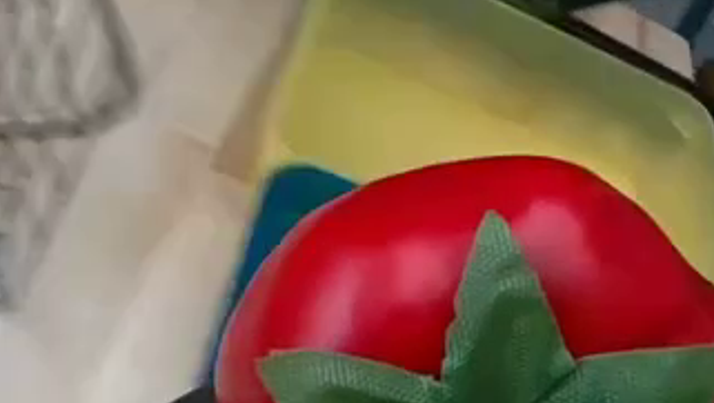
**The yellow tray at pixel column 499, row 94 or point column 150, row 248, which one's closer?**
point column 150, row 248

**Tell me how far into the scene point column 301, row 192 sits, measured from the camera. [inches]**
around 11.3in

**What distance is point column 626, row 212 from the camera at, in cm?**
around 8.3cm

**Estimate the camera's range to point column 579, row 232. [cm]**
around 7.9cm

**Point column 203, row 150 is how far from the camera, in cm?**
around 36.2cm

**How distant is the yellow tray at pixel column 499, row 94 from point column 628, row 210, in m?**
around 0.400m

